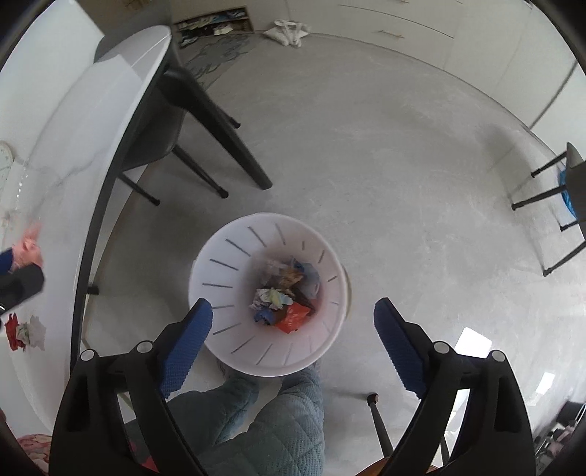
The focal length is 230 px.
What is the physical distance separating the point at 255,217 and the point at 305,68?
1256 millimetres

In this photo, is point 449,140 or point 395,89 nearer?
point 449,140

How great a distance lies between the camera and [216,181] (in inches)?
38.32

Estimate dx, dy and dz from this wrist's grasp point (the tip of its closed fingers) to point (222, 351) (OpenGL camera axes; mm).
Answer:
(-112, -137, -183)

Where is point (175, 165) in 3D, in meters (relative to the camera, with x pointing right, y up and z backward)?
(-0.629, 0.407, -1.046)

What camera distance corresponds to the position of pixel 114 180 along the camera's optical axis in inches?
6.59

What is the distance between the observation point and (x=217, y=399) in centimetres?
48.7

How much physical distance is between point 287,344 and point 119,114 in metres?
0.450

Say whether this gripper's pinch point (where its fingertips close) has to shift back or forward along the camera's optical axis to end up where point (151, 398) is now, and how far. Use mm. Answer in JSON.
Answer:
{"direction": "back", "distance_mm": 80}

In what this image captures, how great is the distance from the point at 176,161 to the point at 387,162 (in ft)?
3.457

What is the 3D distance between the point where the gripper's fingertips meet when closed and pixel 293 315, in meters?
0.352

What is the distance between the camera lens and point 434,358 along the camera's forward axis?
6.8 cm

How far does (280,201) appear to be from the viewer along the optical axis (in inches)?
35.41

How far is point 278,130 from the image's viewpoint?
3.237 feet

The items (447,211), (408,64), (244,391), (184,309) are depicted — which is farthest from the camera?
(408,64)

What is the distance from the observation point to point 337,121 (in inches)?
37.42

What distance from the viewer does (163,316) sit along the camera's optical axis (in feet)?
2.855

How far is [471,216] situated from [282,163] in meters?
0.874

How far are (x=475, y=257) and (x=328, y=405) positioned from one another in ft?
2.753

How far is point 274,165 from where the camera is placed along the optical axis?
943mm

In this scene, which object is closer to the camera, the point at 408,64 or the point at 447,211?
the point at 447,211

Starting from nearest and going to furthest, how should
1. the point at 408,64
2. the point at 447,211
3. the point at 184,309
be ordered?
1. the point at 447,211
2. the point at 184,309
3. the point at 408,64

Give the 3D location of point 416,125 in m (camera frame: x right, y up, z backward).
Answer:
(0.606, 0.570, -0.886)

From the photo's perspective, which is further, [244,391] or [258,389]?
[258,389]

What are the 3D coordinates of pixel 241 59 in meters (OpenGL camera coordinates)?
(-0.373, 1.313, -1.214)

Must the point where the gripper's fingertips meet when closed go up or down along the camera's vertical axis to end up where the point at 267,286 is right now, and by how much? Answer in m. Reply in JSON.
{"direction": "down", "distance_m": 0.065}

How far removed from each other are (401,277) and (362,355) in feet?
1.053
